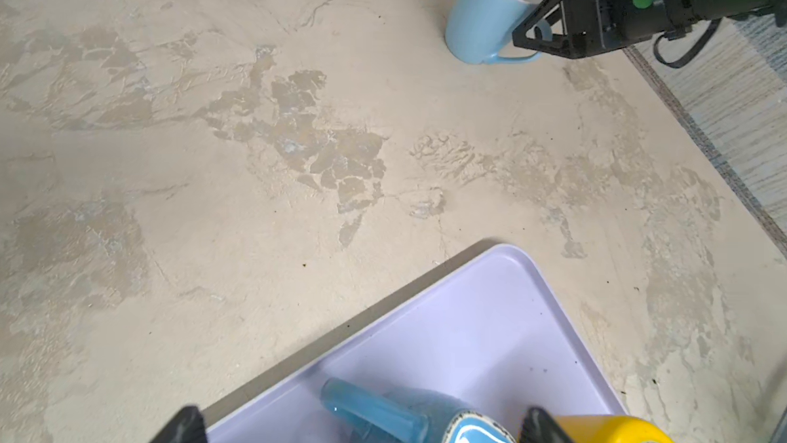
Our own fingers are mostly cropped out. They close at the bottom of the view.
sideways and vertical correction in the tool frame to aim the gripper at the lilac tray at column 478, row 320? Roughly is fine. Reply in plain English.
Move the gripper 92 millimeters right and 182 millimeters down.
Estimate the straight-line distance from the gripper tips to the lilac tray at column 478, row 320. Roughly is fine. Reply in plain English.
Close to 305 millimeters.
